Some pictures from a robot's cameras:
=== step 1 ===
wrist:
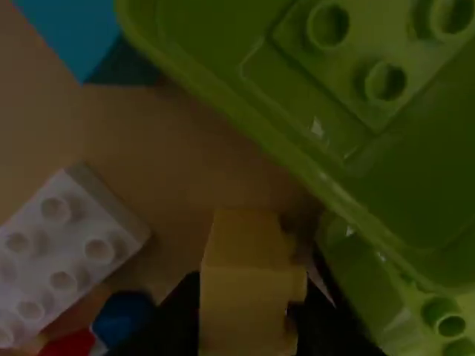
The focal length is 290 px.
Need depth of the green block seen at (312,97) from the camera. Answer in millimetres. 63 mm
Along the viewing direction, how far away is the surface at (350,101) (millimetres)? 62 mm
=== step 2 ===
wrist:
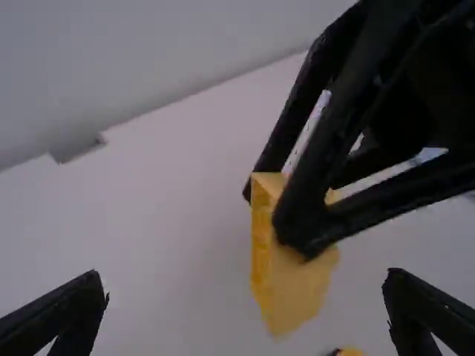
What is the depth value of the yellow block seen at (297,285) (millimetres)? 94 mm
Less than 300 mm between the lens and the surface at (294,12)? no
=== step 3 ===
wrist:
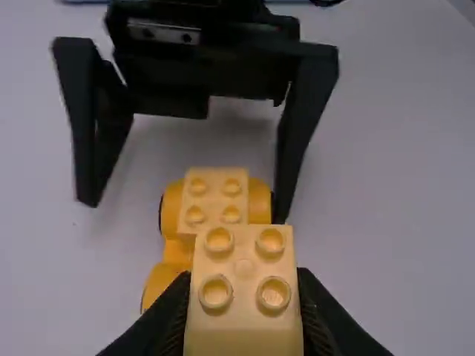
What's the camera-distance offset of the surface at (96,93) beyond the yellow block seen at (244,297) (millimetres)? 58 mm
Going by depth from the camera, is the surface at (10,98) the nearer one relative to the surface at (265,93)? no
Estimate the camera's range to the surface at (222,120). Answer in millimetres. 230 mm
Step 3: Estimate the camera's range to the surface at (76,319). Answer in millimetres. 141 mm
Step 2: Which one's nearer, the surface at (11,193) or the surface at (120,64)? the surface at (11,193)
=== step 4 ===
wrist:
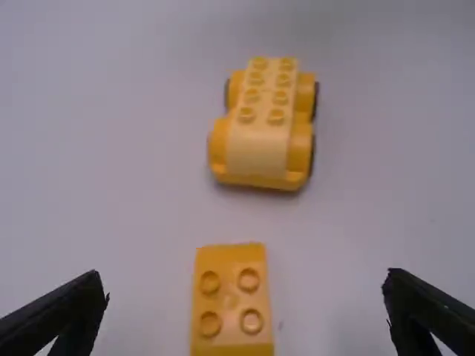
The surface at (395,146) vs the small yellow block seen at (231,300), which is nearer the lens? the small yellow block seen at (231,300)
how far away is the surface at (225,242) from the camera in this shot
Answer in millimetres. 154 mm
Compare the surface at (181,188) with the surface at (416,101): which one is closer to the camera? the surface at (181,188)
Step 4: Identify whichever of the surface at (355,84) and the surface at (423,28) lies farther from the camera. the surface at (423,28)
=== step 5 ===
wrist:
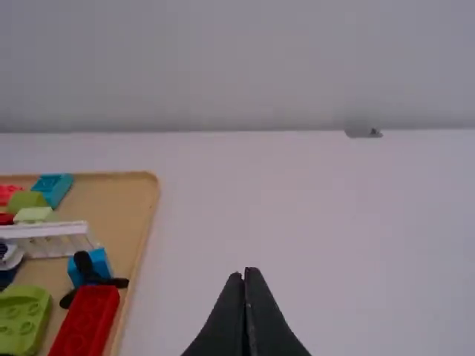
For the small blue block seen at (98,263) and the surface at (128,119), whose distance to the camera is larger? the surface at (128,119)
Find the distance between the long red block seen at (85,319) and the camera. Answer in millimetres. 231 mm
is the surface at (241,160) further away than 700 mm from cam no
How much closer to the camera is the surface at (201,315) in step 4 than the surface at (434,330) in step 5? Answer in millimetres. 136 mm
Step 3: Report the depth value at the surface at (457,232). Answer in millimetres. 170 mm
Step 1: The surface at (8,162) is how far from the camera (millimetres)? 87 mm
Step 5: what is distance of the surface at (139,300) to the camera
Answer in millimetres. 270 mm
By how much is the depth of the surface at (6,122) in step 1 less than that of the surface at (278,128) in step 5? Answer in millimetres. 502 mm
